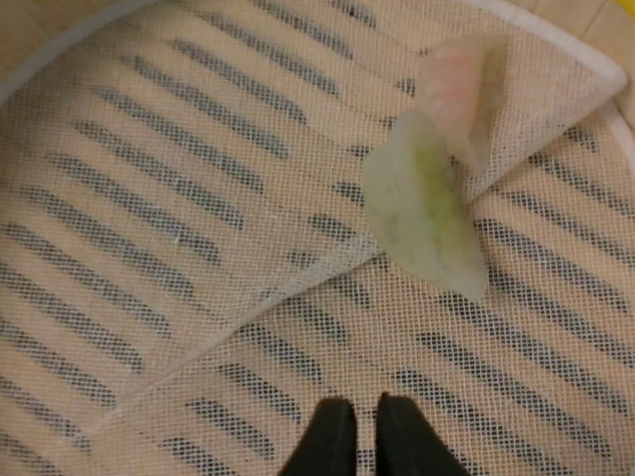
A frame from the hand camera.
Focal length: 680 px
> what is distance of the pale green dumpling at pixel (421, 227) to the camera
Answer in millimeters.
219 mm
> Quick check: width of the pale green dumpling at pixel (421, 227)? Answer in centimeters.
3.1 cm
